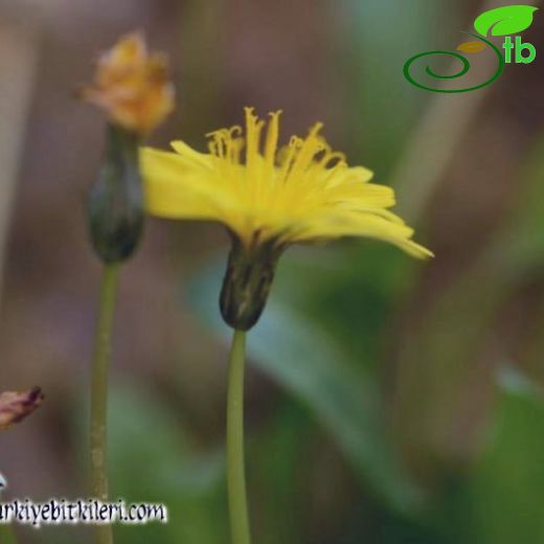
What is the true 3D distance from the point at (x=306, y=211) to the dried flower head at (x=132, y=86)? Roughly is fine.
Measured point to point, the point at (x=306, y=211) and the dried flower head at (x=132, y=86) are 1 inch apart.
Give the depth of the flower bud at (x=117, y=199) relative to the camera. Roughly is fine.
The depth of the flower bud at (x=117, y=199) is 6 inches.
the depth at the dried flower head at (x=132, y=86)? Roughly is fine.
The z-distance from the camera to the dried flower head at (x=132, y=86) is 5 inches.
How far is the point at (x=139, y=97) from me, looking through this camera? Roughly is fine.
Along the camera's viewing axis, the point at (x=139, y=97) is 5 inches out.
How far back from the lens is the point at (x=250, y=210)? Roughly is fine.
The camera is separated from the point at (x=250, y=210) by 6 inches.
